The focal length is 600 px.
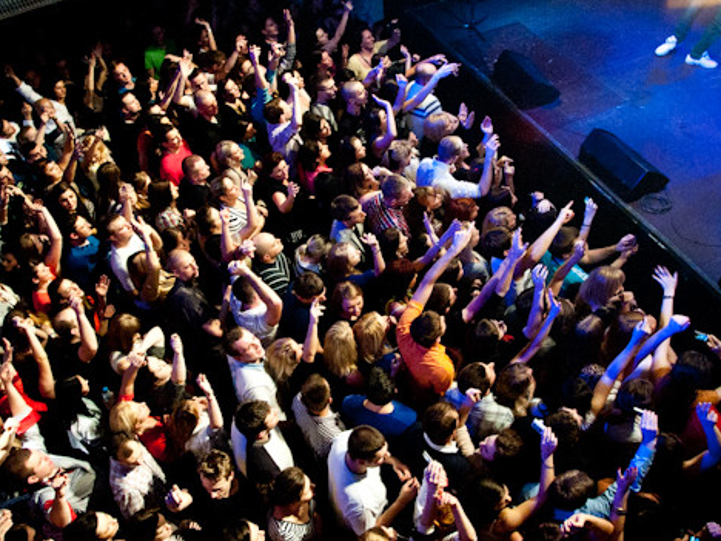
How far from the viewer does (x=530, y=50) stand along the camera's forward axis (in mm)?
8843

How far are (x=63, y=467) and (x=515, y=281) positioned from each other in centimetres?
321

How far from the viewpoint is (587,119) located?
759cm

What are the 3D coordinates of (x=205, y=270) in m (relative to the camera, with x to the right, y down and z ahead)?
(-1.22, 0.00, 4.55)

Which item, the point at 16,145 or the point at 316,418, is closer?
the point at 316,418

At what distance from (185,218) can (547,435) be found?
2.98 metres

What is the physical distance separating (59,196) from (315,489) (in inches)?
115

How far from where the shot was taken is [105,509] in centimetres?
288

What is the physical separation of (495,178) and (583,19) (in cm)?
524

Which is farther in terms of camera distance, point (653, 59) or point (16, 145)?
point (653, 59)

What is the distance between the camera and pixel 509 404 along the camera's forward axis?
3.41 metres

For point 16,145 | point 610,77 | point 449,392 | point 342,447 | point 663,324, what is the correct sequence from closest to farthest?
point 342,447
point 449,392
point 663,324
point 16,145
point 610,77

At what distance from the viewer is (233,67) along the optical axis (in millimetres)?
6497

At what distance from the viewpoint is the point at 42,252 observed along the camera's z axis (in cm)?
391

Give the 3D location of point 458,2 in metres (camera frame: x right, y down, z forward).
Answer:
(1.44, -4.14, 9.87)

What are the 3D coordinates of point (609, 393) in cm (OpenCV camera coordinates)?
(137, 70, 359)

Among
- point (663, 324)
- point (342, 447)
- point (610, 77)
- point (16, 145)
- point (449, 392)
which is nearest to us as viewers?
point (342, 447)

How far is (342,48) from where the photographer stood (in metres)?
6.89

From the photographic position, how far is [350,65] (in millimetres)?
6656

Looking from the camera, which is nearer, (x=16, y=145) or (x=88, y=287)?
(x=88, y=287)

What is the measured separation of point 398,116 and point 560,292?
8.28 ft

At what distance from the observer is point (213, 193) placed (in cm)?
436

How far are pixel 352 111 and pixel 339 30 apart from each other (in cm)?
173
